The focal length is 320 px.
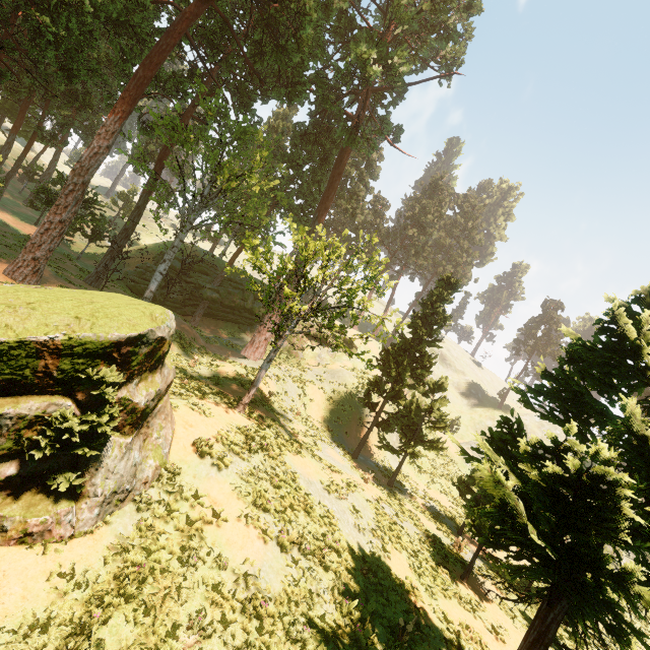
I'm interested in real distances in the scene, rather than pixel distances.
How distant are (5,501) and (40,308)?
3988mm

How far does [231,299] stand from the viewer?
37.1 m

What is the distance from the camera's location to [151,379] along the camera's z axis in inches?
362

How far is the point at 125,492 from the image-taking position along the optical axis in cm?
834

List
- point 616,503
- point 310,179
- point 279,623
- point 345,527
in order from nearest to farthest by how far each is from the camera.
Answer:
point 616,503, point 279,623, point 345,527, point 310,179

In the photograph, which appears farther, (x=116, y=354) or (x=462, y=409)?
(x=462, y=409)

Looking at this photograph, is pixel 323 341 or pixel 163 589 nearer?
pixel 163 589

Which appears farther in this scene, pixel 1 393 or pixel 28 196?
pixel 28 196

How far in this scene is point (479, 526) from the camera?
48.6ft

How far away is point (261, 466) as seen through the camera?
41.0ft

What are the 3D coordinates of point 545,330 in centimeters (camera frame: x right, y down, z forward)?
(4193, 106, 6169)

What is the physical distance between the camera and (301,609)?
8547 mm

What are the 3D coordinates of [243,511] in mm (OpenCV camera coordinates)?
(-2561, 5837, 10180)

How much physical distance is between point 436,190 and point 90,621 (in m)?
60.5

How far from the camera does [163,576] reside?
24.7 feet

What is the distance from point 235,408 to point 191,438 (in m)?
3.96

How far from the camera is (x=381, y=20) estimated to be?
121 ft

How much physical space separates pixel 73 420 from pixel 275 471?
792cm

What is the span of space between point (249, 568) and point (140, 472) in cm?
394

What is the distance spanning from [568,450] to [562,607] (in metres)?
4.01

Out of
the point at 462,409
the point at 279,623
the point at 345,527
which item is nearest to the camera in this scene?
the point at 279,623

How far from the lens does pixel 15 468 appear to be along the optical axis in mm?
6527

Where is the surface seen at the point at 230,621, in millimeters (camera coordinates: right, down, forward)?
(-2187, 6818, 7484)
